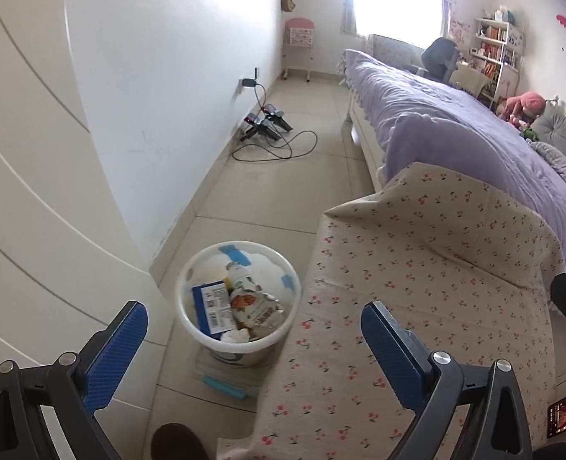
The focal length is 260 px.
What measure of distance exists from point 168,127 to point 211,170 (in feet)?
1.233

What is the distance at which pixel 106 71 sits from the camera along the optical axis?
324mm

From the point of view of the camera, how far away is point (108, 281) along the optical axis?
1.024ft

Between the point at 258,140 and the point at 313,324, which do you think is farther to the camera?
the point at 258,140

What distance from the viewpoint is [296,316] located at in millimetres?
323

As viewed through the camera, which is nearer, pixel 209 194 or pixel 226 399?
pixel 226 399

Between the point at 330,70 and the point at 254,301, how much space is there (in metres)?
3.016

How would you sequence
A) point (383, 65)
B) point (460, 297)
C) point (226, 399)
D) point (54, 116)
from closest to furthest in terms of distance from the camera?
point (54, 116) < point (460, 297) < point (226, 399) < point (383, 65)

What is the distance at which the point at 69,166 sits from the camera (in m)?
0.214

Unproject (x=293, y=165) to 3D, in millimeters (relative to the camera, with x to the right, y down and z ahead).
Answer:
(53, -299, 1175)

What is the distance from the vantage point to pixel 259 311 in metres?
0.383

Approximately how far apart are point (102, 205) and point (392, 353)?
1.194 ft

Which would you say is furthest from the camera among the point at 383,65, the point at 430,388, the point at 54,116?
the point at 383,65

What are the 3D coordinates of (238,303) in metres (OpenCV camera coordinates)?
(-0.068, 0.116, 0.388)

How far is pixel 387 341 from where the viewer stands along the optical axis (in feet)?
0.270

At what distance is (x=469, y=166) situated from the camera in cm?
33.8

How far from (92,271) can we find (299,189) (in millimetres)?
868

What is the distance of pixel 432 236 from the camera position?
1.340 ft

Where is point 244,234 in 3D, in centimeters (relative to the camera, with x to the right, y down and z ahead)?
(-12.7, 1.6, 84.5)

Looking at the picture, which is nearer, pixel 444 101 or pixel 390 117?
pixel 390 117

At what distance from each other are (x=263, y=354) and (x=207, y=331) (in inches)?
4.61

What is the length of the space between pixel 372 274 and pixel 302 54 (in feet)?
9.672

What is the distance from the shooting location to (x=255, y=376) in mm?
421
